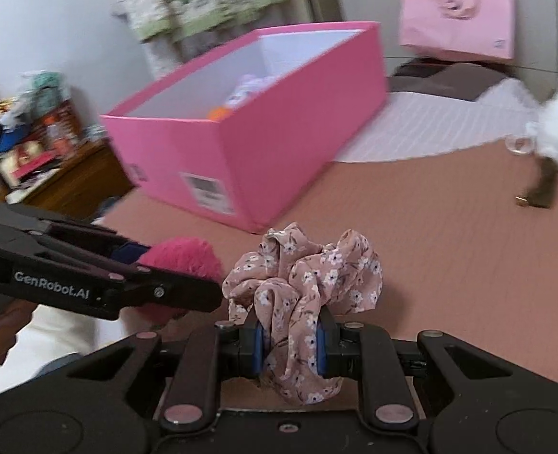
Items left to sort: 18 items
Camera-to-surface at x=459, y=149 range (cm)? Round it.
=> 32
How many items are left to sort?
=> There are 18 items left to sort.
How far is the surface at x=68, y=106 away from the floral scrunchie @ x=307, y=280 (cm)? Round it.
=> 155
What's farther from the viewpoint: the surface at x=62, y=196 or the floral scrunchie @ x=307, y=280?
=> surface at x=62, y=196
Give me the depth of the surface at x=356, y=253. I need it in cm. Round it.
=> 14
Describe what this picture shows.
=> A black gripper holds a bunched piece of pink floral fabric above a brownish surface, with an open pink box behind it and another black gripper arm at the left.
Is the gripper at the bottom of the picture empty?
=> No, it isn't empty.
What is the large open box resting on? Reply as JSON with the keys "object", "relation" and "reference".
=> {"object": "pink box", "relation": "on", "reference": "brownish surface"}
